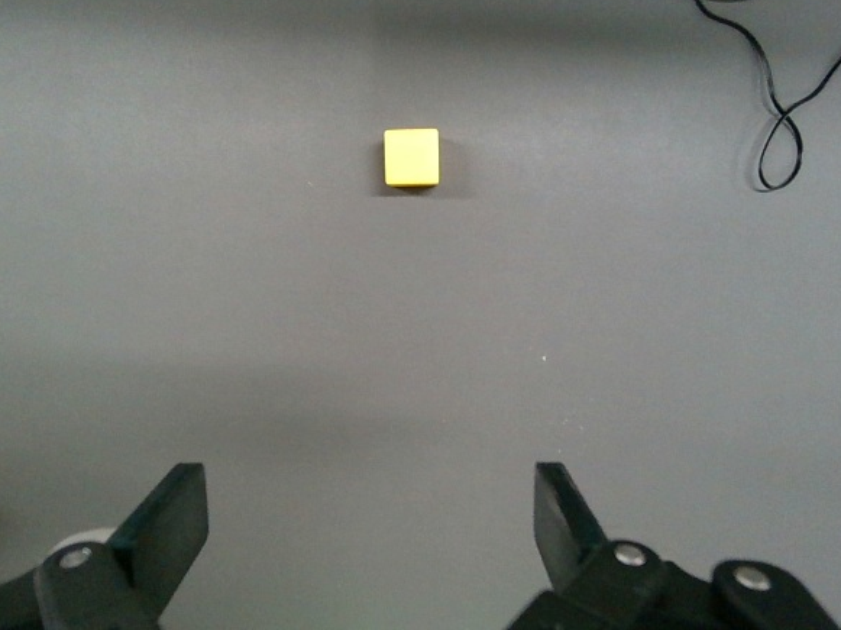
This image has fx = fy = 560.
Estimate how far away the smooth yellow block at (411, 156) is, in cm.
50.1
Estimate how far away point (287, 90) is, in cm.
56.6
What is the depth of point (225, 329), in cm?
60.1
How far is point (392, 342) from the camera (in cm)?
59.2
